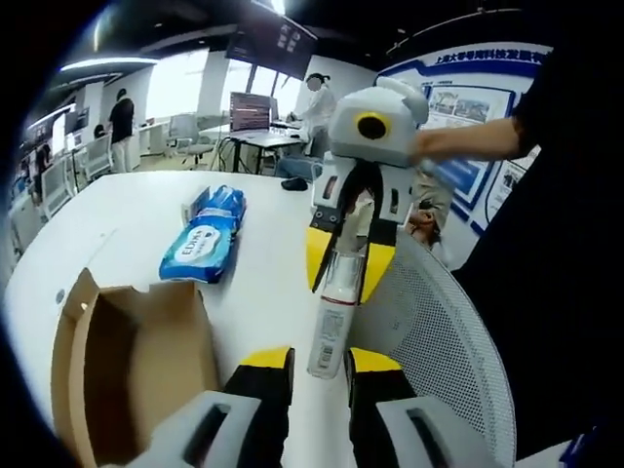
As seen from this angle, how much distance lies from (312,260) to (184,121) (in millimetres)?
4138

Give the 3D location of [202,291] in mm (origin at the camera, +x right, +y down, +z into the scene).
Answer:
(-194, 60, 292)

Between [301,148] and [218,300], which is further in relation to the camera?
[301,148]

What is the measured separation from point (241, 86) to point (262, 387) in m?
4.704

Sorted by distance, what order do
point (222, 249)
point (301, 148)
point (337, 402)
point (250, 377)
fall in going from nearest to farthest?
1. point (250, 377)
2. point (337, 402)
3. point (222, 249)
4. point (301, 148)

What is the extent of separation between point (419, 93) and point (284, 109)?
3724mm

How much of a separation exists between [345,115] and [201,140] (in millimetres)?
2912

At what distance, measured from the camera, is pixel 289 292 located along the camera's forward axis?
0.336m

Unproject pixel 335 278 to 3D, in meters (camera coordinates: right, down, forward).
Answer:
(0.011, 0.019, 0.158)

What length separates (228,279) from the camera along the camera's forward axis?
325mm

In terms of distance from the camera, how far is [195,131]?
2.125 metres

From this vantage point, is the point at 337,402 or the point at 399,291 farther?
the point at 399,291

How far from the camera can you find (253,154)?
187.6cm

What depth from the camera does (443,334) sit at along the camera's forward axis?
0.207m

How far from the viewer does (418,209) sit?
0.934 metres

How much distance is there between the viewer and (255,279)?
0.341 m

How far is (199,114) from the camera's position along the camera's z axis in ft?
9.396
